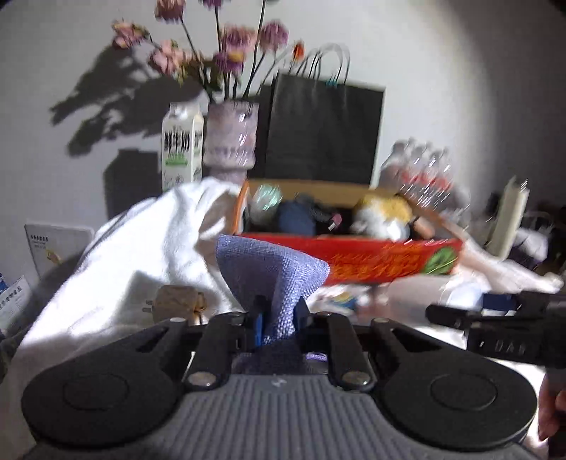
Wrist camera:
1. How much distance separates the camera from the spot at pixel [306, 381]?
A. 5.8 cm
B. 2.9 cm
A. 5.8 cm
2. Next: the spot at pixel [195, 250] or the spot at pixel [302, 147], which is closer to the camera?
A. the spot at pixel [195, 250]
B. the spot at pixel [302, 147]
A. the spot at pixel [195, 250]
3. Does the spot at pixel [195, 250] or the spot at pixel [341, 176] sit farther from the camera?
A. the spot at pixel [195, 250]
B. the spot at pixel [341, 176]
B. the spot at pixel [341, 176]
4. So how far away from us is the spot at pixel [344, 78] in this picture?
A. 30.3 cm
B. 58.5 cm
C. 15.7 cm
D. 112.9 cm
B. 58.5 cm
